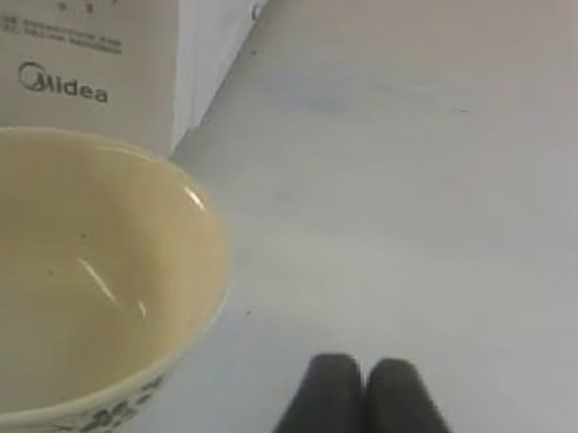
Going straight from the surface at 376,233 to the surface at 460,20 covers 223 mm.
Measured in 3D, the distance from the surface at 556,306 to the surface at 340,157 is 122 mm.
Looking through the camera, the surface at 340,157 is about 429 mm away.
The surface at 556,306 lies at roughly 361 mm from the camera.
Measured in 3D, the distance from the surface at 292,245 to the surface at 355,178 is 57 mm.
